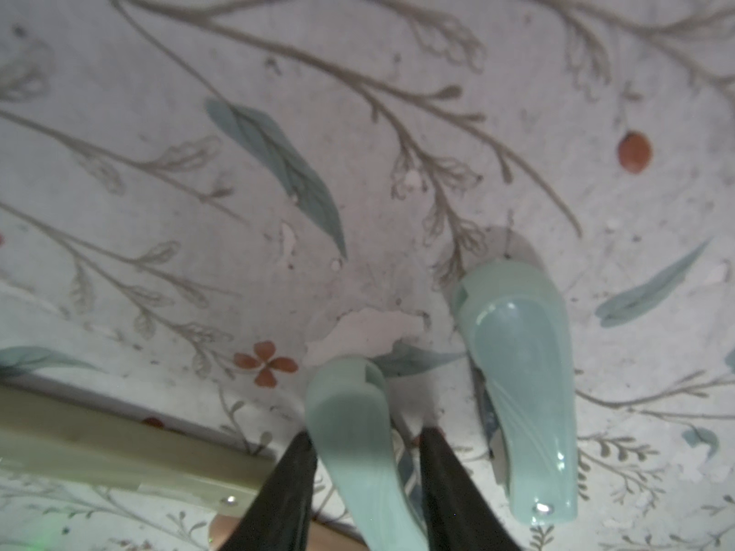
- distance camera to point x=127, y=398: 9 cm.
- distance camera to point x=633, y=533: 13 cm.
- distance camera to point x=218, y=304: 7 cm.
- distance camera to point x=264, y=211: 6 cm.
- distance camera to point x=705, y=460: 11 cm.
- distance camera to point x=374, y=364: 8 cm.
